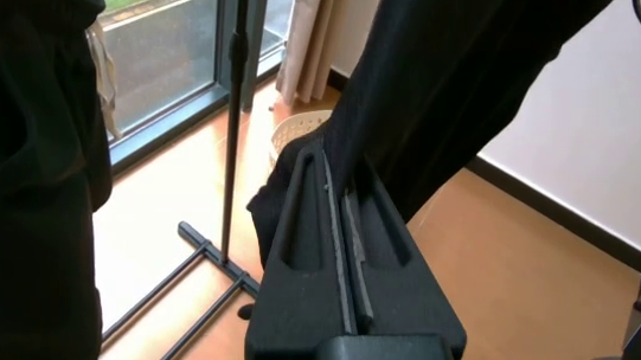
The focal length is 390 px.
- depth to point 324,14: 1.40 metres.
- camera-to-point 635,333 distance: 0.41 metres.
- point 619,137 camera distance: 1.32 metres.
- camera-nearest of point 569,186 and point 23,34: Point 23,34.
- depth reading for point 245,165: 1.45 metres.
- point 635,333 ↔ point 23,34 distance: 0.60 metres.
